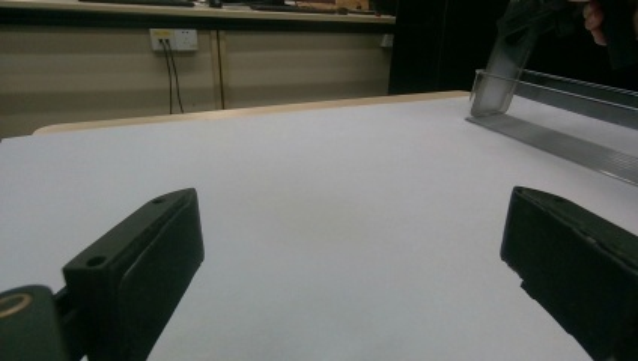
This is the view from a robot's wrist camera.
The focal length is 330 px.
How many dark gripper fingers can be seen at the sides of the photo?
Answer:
There are two dark gripper fingers.
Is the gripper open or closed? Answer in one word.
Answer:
Open
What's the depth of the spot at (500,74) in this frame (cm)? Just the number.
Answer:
46.1
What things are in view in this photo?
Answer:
A white tabletop, dark gripper fingers, a clear tray-like rack, a wall socket with cables, a desk in the background and part of a person's hand are in view.
